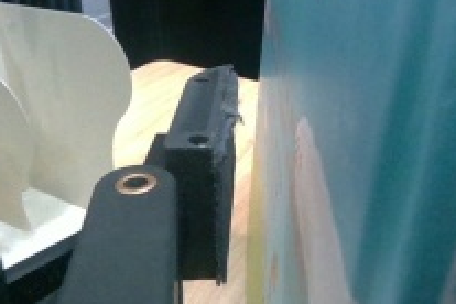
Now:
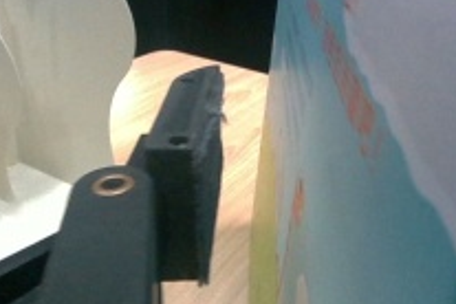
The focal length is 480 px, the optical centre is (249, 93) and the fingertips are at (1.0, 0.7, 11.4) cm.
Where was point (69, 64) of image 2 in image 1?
[72, 99]
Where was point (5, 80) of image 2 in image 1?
[13, 119]
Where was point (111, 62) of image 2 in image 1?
[110, 96]
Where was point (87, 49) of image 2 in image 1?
[86, 83]
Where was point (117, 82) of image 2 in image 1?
[117, 114]
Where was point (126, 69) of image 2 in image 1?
[125, 98]
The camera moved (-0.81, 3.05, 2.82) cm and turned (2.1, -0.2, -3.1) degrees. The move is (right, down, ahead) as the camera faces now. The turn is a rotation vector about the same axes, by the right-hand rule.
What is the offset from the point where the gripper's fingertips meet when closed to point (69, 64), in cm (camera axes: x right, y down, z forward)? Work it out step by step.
Match in image 1: (72, 99)
Lens distortion: small
Corrected for the turn = (72, 99) rotated by (-2.1, 0.2, 3.1) degrees = (73, 107)
Shift in y = 107 − 64 = 43 px
Pixels from centre = 107 − 93 = 14 px
Depth = (focal length × move down − pixels from centre × move ahead) / shift = (480 × 3.05 − 14 × 2.82) / 43 = (1464 − 39.48) / 43 = 1424.52 / 43 = 33.1 cm
Right of the camera = (x − centre x) × depth / focal length = (69 − 249) × 33.1 / 480 = -12.4 cm
Down from the camera = (y − centre y) × depth / focal length = (64 − 93) × 33.1 / 480 = -2.0 cm
From the fingertips = (right, down, depth) − fingertips = (-12.4, -2.0, 33.1) − (1.0, 0.7, 11.4) = (-13.4, -2.7, 21.7) cm
If I closed now, would that point be between the fingertips? no
